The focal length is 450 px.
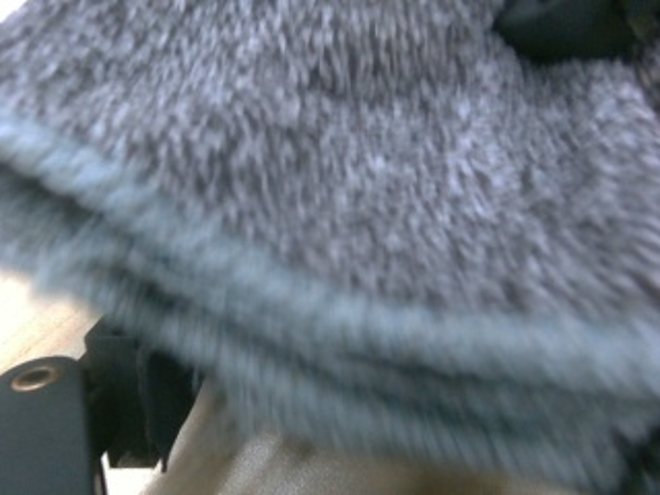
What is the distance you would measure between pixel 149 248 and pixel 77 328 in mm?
53

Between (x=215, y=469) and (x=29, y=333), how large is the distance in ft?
0.184

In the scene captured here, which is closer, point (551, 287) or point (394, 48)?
point (551, 287)

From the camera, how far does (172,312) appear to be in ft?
0.240

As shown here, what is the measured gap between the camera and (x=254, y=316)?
6.6 centimetres

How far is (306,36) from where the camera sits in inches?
3.19

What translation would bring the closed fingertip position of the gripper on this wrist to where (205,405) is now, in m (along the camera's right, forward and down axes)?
(-0.034, -0.023, 0.025)

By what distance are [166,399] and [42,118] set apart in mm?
48

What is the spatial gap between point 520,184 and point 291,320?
4.2cm

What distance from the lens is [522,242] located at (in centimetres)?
6.6

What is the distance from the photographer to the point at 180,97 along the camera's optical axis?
7.2 centimetres

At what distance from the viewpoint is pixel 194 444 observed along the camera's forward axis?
9.2cm

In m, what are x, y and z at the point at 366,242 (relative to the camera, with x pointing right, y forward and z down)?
(0.005, 0.068, -0.001)

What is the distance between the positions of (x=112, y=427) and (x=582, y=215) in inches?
3.06

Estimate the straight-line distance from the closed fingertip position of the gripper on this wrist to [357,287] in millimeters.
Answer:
50

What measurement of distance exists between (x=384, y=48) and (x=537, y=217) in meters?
0.042

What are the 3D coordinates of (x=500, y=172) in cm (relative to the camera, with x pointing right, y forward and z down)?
(2.8, 7.4, -1.2)

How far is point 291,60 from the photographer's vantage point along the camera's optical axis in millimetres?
80

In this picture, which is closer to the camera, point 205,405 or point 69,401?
point 69,401

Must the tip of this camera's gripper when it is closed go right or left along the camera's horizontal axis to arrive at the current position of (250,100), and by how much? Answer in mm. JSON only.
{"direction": "left", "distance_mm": 21}

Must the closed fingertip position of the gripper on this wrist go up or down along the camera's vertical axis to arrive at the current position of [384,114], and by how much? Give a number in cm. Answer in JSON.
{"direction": "up", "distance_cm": 3.2}

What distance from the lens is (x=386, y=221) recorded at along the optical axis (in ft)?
0.229

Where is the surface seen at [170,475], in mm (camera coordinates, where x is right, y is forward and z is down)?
(-32, 88, 46)

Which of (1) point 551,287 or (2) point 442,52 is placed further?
(2) point 442,52

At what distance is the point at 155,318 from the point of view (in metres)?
0.073
